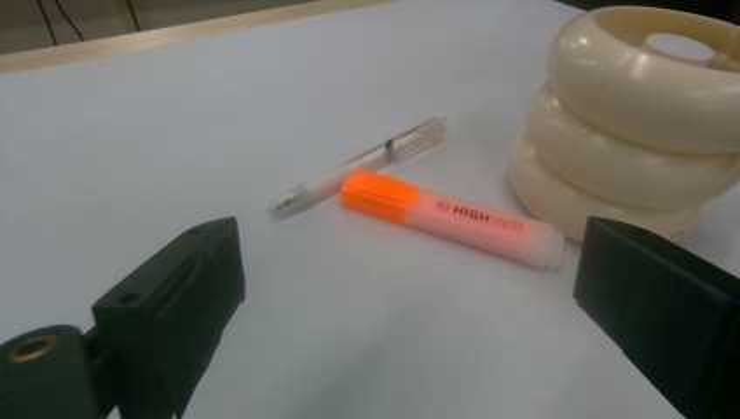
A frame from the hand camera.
width (the orange highlighter) ... 0.02 m.
the orange highlighter len ... 0.12 m.
